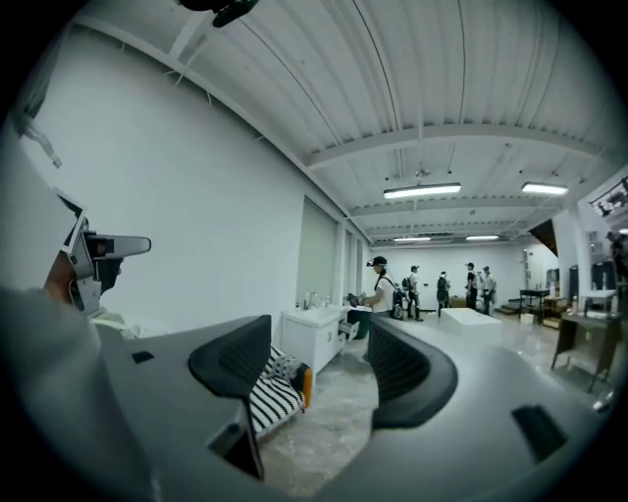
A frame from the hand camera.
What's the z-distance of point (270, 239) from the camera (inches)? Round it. Looks like 64 inches.
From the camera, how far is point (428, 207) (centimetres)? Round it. Roughly 265 centimetres from the viewpoint.
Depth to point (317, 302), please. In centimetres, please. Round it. Its depth is about 215 centimetres.
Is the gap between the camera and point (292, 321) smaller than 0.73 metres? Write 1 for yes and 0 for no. 0
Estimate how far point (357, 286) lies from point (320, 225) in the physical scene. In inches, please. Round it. About 94 inches, straight-line.
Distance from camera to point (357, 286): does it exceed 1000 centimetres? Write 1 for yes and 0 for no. 0
